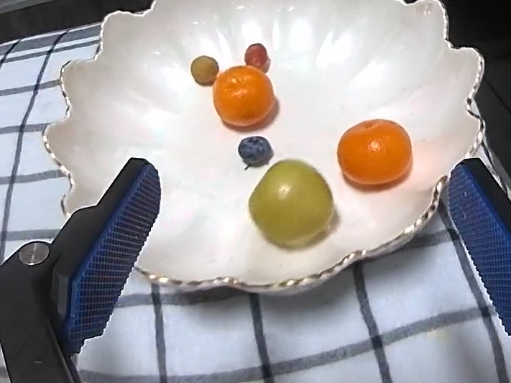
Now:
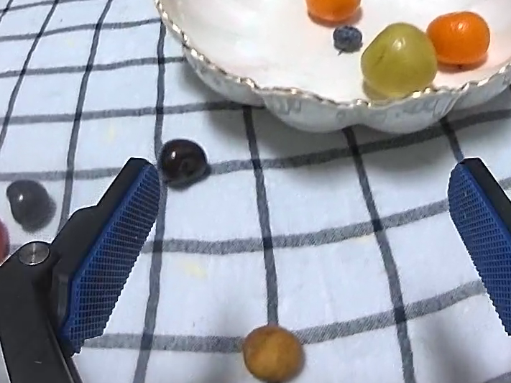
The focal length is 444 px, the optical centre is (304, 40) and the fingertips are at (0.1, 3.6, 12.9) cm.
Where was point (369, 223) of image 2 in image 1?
[259, 369]
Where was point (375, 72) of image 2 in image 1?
[263, 219]
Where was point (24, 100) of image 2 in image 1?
out of view
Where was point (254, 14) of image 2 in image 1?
[164, 115]
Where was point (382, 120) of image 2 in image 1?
[265, 289]
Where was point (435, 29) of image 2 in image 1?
[344, 148]
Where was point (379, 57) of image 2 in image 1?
[266, 205]
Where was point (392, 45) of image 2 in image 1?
[278, 192]
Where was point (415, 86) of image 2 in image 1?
[308, 236]
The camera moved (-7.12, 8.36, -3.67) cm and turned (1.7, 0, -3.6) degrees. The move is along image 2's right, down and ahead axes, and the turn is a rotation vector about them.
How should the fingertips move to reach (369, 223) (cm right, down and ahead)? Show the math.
In image 1: (259, 369)
Lens distortion: too large to triangulate
Depth ~ 22.3 cm
Right of the camera ~ 3.5 cm
Down from the camera ~ 9.9 cm
From the fingertips = (right, down, depth) - fingertips = (3.5, 9.9, 22.3) - (0.1, 3.6, 12.9) = (3.4, 6.3, 9.4) cm
Would closing now pinch that exact spot? no
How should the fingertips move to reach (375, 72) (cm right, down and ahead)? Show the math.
In image 1: (263, 219)
Lens distortion: significant, but it mostly cancels in the depth
Without the rotation = (263, 219) rotated by (-1.7, 0, 3.6) degrees = (251, 232)
Parallax in y = 232 - 72 = 160 px
Pixels from centre = 232 - 40 = 192 px
Depth = (focal length * move down - pixels from centre * move ahead) / parallax = (444 * 8.36 - 192 * (-3.67)) / 160 = (3711.84 - (-704.64)) / 160 = 4416.48 / 160 = 27.6 cm
Right of the camera = (x - centre x) * depth / focal length = (375 - 304) * 27.6 / 444 = 4.4 cm
Down from the camera = (y - centre y) * depth / focal length = (72 - 40) * 27.6 / 444 = 2.0 cm
From the fingertips = (right, down, depth) - fingertips = (4.4, 2.0, 27.6) - (0.1, 3.6, 12.9) = (4.3, -1.6, 14.7) cm
Would closing now pinch that exact spot? no
